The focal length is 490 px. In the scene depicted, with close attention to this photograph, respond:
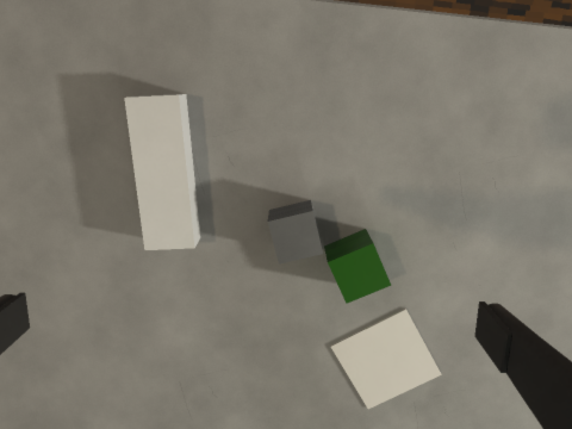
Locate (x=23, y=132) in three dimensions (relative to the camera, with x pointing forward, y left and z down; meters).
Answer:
(0.367, 0.198, -0.061)

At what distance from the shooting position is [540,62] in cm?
35.1

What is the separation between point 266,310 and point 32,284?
193 millimetres

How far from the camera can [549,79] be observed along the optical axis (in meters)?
0.355

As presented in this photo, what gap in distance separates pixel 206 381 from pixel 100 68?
0.270 m

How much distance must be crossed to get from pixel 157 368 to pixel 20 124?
22.6 cm

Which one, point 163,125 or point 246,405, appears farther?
point 246,405

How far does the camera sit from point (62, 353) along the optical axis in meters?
0.416

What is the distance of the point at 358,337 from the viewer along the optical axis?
0.408 metres

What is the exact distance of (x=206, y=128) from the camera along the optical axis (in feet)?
1.198

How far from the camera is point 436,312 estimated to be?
405 mm

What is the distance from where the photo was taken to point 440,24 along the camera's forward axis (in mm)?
345

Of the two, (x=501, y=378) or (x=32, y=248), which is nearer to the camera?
(x=32, y=248)

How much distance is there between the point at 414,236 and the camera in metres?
0.387

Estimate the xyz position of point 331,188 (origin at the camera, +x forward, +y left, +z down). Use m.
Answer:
(0.377, -0.036, -0.020)

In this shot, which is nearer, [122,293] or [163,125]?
[163,125]

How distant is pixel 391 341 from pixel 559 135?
0.209 metres
